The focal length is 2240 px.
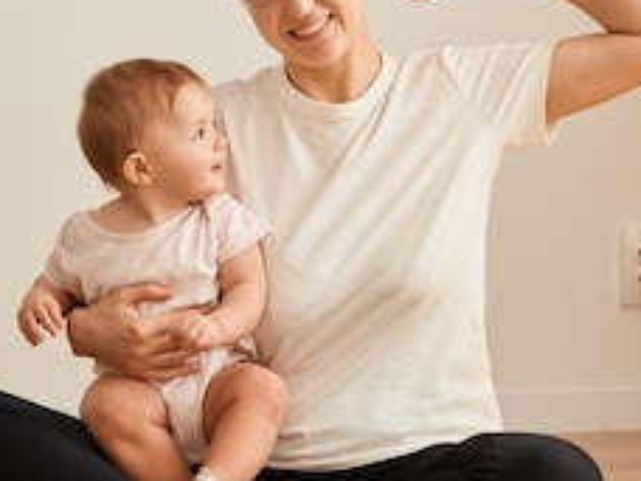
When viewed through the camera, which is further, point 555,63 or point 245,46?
point 245,46

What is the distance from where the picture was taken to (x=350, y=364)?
2.27 metres

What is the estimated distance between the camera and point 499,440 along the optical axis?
2129 millimetres

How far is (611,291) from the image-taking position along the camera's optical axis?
3.55 metres

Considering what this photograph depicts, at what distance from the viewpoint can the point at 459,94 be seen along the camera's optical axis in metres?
2.33

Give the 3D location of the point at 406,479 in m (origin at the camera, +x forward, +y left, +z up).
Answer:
(2.22, -0.08, -0.24)

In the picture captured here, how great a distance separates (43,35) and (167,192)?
115cm

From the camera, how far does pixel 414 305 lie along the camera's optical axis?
226 cm

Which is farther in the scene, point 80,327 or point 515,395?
point 515,395

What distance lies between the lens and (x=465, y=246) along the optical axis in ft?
7.53

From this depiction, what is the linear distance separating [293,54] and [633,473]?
1149mm

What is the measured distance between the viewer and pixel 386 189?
230 centimetres

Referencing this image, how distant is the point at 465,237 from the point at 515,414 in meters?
1.27

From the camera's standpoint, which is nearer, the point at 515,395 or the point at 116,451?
the point at 116,451

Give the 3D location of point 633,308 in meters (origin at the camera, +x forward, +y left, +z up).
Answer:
(3.56, -0.50, -0.11)

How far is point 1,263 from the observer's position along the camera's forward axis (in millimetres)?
3341

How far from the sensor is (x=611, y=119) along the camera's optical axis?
3.52m

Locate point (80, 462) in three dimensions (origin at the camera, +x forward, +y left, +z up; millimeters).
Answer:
(2181, 233, -215)

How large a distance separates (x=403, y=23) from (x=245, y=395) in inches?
52.1

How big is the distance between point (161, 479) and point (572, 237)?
144 cm

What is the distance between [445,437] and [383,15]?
1.26 m
